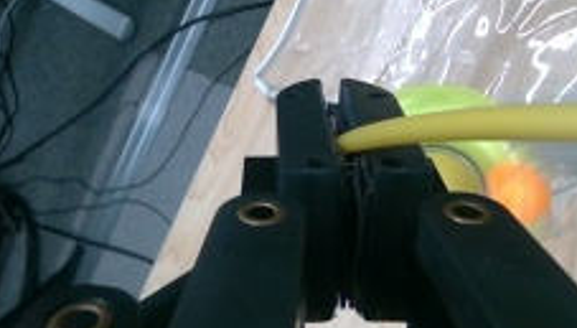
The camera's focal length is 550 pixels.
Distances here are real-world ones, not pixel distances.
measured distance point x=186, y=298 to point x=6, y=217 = 1.757 meters
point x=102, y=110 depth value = 1.583 meters
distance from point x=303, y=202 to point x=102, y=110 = 1.596 meters
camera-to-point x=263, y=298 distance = 0.063 meters
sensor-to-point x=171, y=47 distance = 1.494 meters
